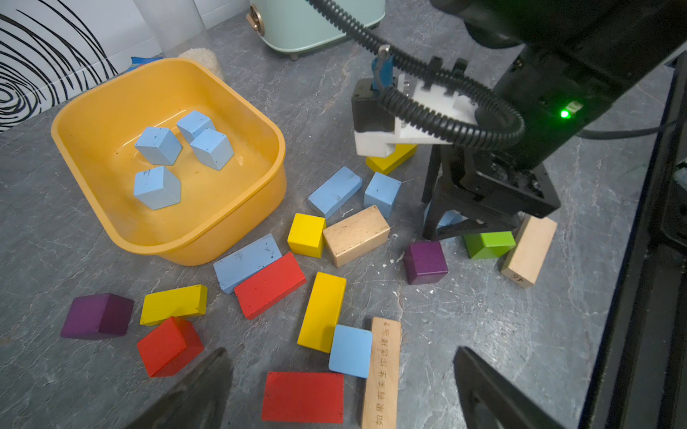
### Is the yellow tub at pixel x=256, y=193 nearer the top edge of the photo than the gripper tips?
yes

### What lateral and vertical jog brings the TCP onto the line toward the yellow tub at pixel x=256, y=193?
3.0 inches left, 0.3 inches up

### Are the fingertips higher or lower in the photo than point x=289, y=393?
higher

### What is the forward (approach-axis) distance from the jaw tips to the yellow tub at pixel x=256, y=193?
about 5.5 inches

